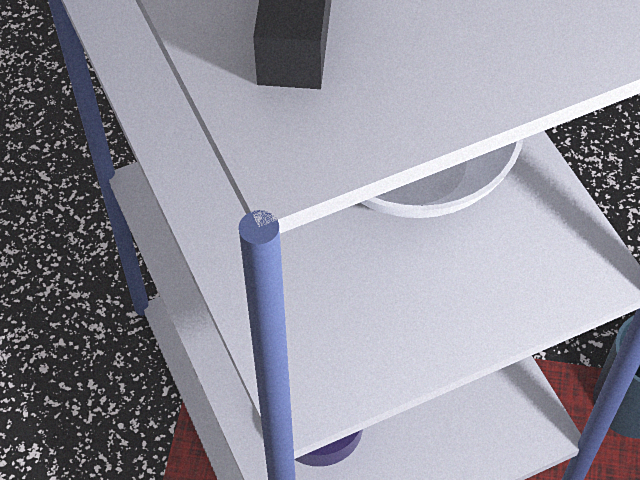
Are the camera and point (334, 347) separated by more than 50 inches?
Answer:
No
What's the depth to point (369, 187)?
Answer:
16 inches
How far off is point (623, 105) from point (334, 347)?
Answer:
28 inches
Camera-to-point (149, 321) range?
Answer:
42 inches
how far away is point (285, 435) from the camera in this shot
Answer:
21 inches
